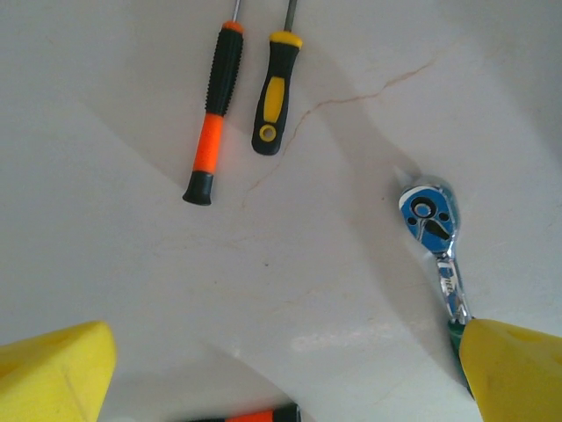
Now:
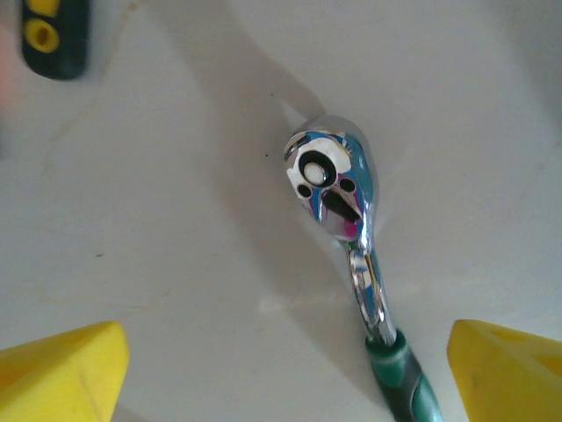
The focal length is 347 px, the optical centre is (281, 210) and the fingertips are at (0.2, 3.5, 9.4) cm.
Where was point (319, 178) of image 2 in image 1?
[425, 212]
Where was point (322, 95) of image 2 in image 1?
[420, 162]
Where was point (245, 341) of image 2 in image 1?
[358, 327]
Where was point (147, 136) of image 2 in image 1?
[308, 187]
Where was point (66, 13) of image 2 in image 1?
[280, 120]
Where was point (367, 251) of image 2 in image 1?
[451, 259]
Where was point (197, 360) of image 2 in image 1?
[322, 340]
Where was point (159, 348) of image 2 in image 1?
[297, 332]
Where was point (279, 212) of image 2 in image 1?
[389, 235]
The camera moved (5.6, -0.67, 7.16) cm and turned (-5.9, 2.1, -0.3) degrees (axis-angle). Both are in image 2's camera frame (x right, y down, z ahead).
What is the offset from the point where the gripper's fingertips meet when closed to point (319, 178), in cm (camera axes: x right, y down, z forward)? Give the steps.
Match in image 1: (425, 212)
Lens distortion: small
With the camera's turn undone = (425, 212) rotated by (5.9, -2.1, 0.3) degrees = (411, 177)
Parallax in x = 411 - 319 = 92 px
Pixels from centre = 411 - 281 = 130 px
Depth = (focal length * move right - pixels from centre * move ahead) / parallax = (347 * 5.6 - 130 * 7.16) / 92 = (1943.2 - 930.8) / 92 = 1012.4 / 92 = 11.0 cm
Right of the camera = (x - centre x) * depth / focal length = (319 - 281) * 11.0 / 347 = 1.2 cm
Down from the camera = (y - centre y) * depth / focal length = (178 - 210) * 11.0 / 347 = -1.0 cm
Offset = (right, down, depth) - fingertips = (1.2, -1.0, 11.0) - (0.2, 3.5, 9.4) = (1.0, -4.5, 1.6) cm
Between the fingers? no
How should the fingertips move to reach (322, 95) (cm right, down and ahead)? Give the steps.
Match in image 1: (420, 162)
Lens distortion: small
With the camera's turn undone = (420, 162) rotated by (5.9, -2.1, 0.3) degrees = (408, 127)
Parallax in x = 408 - 322 = 86 px
Pixels from centre = 408 - 281 = 127 px
Depth = (focal length * move right - pixels from centre * move ahead) / parallax = (347 * 5.6 - 127 * 7.16) / 86 = (1943.2 - 909.32) / 86 = 1033.88 / 86 = 12.0 cm
Right of the camera = (x - centre x) * depth / focal length = (322 - 281) * 12.0 / 347 = 1.4 cm
Down from the camera = (y - centre y) * depth / focal length = (95 - 210) * 12.0 / 347 = -4.0 cm
Offset = (right, down, depth) - fingertips = (1.4, -4.0, 12.0) - (0.2, 3.5, 9.4) = (1.2, -7.5, 2.6) cm
Between the fingers? no
